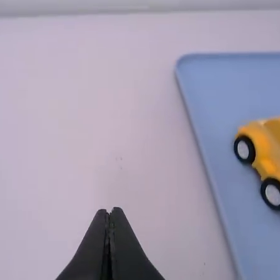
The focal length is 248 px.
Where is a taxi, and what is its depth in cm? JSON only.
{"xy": [278, 167], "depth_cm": 21.3}
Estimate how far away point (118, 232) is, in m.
0.072
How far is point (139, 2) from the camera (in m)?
0.491
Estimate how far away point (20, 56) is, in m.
0.384
